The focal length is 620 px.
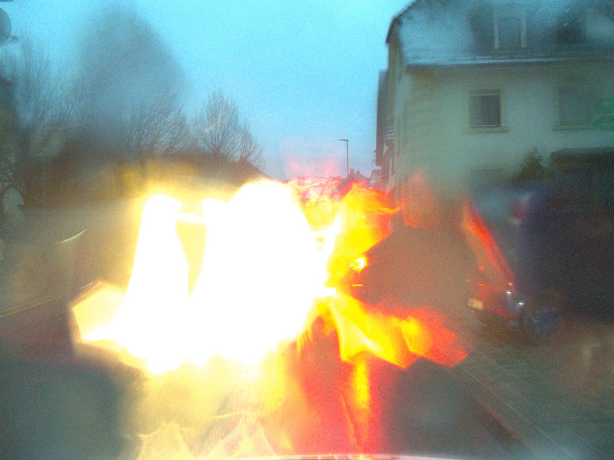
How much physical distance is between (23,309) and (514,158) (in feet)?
53.0

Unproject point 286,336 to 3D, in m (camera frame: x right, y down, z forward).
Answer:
(-0.32, 1.55, 9.48)

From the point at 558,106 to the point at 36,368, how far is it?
63.4 ft

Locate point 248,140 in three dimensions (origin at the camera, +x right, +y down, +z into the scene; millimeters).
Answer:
(-4986, -7246, 52485)

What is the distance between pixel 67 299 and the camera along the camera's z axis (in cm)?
1354

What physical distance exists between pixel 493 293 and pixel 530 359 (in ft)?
3.66

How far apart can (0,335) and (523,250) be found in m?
7.27

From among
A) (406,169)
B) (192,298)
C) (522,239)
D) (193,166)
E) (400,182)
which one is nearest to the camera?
(522,239)

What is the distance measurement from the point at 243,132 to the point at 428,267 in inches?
1397

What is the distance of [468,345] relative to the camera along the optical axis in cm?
756

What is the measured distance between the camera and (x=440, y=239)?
19423mm

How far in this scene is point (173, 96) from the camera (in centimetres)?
3344

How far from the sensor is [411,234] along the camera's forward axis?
77.7 ft

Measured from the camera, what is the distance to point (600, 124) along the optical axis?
10.2 metres

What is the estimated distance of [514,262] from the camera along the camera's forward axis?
24.6 ft

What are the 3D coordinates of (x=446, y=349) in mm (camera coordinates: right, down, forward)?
(1688, 1384, 7492)

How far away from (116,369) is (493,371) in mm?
4039

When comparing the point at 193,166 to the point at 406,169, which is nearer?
the point at 406,169

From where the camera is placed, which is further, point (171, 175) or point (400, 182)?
point (171, 175)

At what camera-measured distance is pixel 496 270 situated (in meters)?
7.82

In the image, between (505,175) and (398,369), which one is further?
(505,175)

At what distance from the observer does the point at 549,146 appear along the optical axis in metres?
21.2

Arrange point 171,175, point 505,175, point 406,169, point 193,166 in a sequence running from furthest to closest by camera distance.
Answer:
point 193,166 → point 171,175 → point 406,169 → point 505,175
